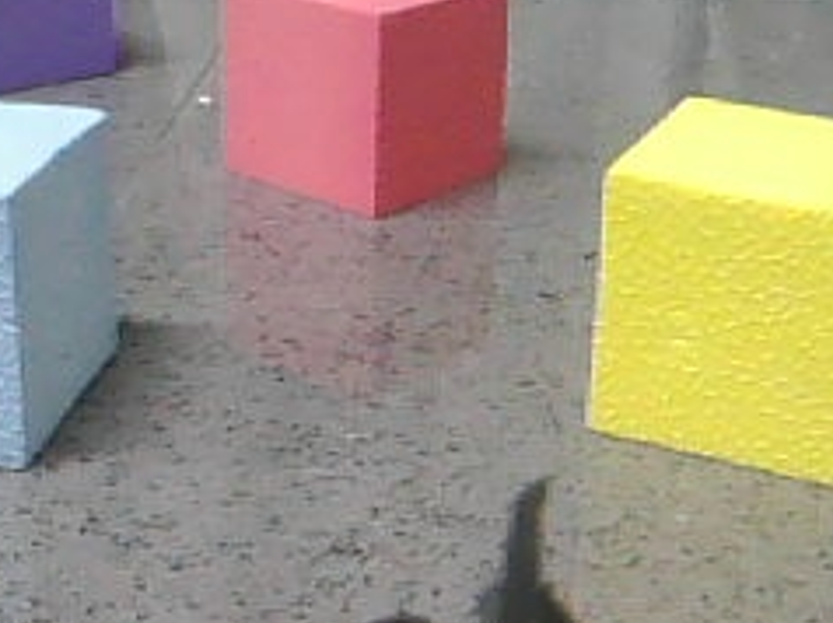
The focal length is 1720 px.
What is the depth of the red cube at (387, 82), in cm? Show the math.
Real size ~ 8.3 cm
Opposite edges: (225, 82), (505, 82)
Size in pixels = 505 - 225 = 280 px
Distance from the camera = focal length * real size / size in pixels = 1720 * 8.3 / 280 = 51.0 cm
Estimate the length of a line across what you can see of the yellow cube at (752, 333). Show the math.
Real size ~ 8.1 cm
Opposite edges: (731, 461), (789, 112)
Size in pixels = sqrt((789 - 731)**2 + (461 - 112)**2) = 354 px
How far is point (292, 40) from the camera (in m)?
0.489
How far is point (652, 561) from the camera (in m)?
0.324
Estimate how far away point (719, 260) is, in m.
0.346
